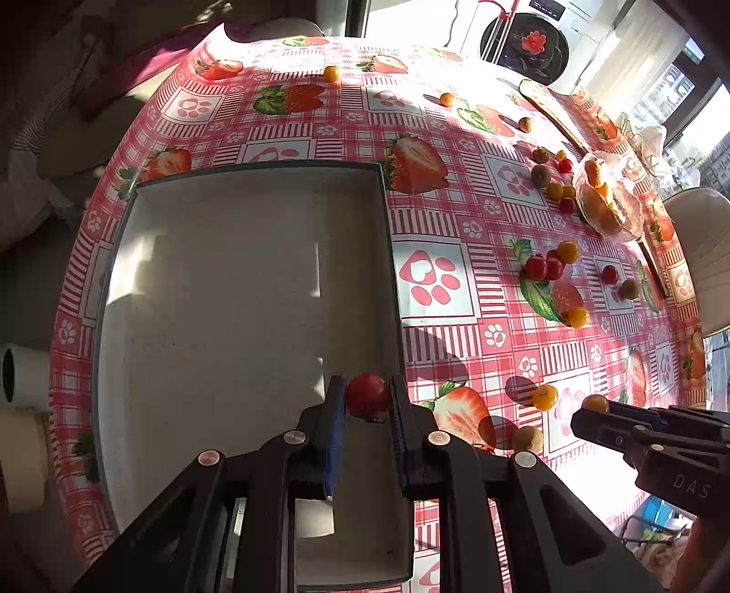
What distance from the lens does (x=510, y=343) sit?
20.5 cm

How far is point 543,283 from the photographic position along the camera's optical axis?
0.227 m

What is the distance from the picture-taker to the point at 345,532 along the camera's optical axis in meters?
0.148

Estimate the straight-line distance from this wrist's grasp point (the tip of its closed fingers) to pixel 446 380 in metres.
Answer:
0.084

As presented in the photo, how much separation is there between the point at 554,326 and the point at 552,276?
0.046 metres

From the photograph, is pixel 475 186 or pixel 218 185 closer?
pixel 218 185

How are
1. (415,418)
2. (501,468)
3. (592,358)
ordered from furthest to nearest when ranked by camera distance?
1. (592,358)
2. (415,418)
3. (501,468)

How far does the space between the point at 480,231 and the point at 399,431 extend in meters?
0.208

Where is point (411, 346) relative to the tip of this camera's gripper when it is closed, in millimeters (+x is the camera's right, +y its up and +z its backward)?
(31, 10, -64)

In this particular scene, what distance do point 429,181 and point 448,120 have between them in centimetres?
12.9

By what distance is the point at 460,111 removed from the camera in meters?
0.293

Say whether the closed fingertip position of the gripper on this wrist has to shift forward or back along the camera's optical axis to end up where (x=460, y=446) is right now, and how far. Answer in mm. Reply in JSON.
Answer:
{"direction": "back", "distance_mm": 61}

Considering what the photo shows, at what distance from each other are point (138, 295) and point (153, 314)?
26mm

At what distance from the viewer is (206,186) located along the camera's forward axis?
0.189 meters

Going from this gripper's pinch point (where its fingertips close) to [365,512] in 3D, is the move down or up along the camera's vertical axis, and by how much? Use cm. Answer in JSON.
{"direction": "down", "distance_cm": 10.0}

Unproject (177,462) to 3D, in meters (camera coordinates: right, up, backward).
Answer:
(-0.134, -0.107, -0.144)

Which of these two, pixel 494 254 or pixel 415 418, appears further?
pixel 494 254

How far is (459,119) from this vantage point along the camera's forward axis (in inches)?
11.29

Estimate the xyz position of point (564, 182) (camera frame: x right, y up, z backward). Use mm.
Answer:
(265, 174, -283)

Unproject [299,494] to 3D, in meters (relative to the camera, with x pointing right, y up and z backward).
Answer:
(-0.018, -0.049, -0.062)

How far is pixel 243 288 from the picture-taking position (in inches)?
7.37

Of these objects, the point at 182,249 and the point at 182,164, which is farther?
the point at 182,164

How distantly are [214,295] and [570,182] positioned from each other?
43.8 centimetres

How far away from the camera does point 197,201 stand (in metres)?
0.200

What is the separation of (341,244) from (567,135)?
469mm

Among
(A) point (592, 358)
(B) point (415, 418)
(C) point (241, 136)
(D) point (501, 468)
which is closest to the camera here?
(D) point (501, 468)

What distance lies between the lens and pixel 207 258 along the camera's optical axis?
0.189 meters
